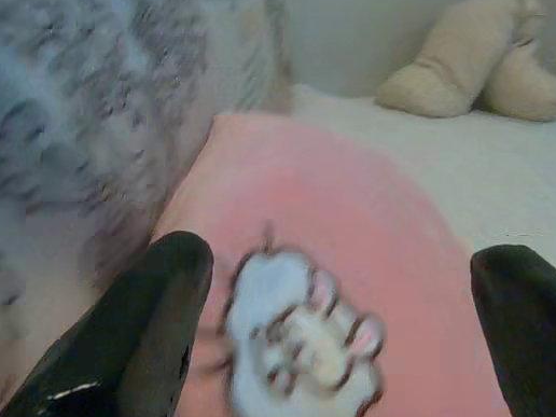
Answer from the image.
Answer this for the image: pixel 12,289 closer to the camera than pixel 84,170? -> yes
Answer this for the image: pixel 119,131 closer to the camera than pixel 264,377? -> no
Answer this for the image: pixel 387,222 closer to the camera than pixel 110,96? -> no
How far is pixel 266,206 from me, looking through this camera? -> approximately 22.9 cm
